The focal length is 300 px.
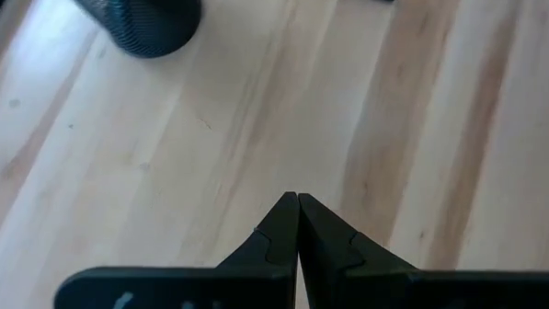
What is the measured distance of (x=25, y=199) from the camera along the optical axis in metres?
0.22

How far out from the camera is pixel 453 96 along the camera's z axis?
8.34 inches

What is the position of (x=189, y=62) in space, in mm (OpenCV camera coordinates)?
(-66, -72, 232)

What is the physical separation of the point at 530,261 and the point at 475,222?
0.127ft

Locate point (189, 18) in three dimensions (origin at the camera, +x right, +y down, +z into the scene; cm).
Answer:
(-6.5, -10.3, 22.7)

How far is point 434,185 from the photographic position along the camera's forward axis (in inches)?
7.89

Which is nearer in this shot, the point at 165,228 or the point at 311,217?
the point at 311,217

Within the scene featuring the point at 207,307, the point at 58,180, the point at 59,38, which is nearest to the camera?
the point at 207,307

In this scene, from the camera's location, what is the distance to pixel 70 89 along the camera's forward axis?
23.5 centimetres

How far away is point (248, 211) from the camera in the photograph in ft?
0.68

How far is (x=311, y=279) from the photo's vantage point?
0.272 feet

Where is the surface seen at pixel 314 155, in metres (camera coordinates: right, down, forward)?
(0.028, 0.001, 0.210)

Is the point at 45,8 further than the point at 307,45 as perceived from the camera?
Yes

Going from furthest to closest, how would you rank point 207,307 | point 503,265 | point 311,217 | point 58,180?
1. point 58,180
2. point 503,265
3. point 311,217
4. point 207,307

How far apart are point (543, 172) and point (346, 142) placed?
132 millimetres

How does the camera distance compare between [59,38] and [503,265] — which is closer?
[503,265]

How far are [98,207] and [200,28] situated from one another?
157mm

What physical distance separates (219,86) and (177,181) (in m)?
0.08

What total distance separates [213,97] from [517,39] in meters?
0.23

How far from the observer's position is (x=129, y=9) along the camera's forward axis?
19.3cm

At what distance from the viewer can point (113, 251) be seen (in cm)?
20.6

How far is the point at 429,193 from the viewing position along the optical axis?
0.20 meters

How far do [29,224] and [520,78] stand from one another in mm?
370
